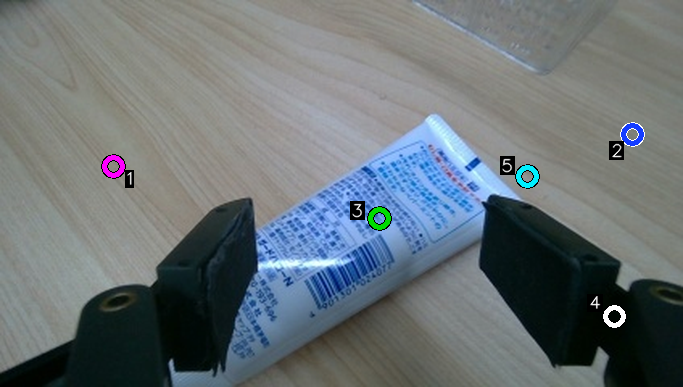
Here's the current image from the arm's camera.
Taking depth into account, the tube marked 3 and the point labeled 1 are 13.6 cm apart.
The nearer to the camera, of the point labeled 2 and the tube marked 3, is the tube marked 3.
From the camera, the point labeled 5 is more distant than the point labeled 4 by 9.9 cm.
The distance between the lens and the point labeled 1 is 17.2 cm.
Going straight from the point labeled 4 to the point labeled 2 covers 15.1 cm.
